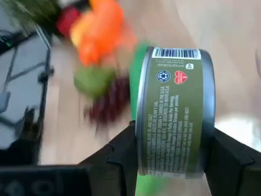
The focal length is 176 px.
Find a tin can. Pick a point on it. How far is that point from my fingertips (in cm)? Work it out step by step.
Where the fingertips would meet: pixel (168, 128), depth ≈ 10.9 cm
Tin can: pixel (174, 111), depth ≈ 8.0 cm
Ahead = object depth − fingertip depth = 8.0 − 10.9 = -2.9 cm
Right of the fingertips ≈ 0.0 cm
Down from the fingertips ≈ -1.3 cm
Total distance = √(ahead² + right² + down²) = √((-2.9)² + 0.0² + (-1.3)²) = 3.2 cm
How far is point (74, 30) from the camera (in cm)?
50.1
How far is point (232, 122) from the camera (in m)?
0.294
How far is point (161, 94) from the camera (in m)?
0.082
